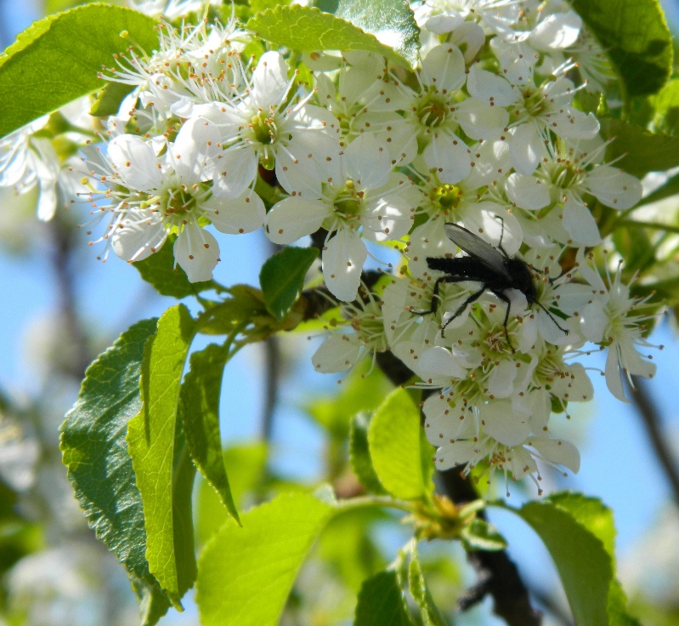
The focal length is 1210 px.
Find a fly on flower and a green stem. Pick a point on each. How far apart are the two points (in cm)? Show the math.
Fly on flower: at (483, 272), depth ~ 11.2 cm
Green stem: at (376, 503), depth ~ 13.9 cm
Offset in the image plane ~ 2.7 cm
Depth offset = 13.9 - 11.2 = 2.7 cm
Total distance = sqrt(offset in the image plane**2 + depth offset**2) = sqrt(2.7**2 + 2.7**2) = 3.8 cm
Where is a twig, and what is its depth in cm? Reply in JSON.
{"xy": [482, 561], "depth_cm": 14.1}
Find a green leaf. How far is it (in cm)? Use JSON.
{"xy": [113, 459], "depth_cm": 11.3}
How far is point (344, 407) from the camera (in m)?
0.198
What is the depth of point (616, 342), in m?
0.119
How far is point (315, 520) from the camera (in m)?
0.135
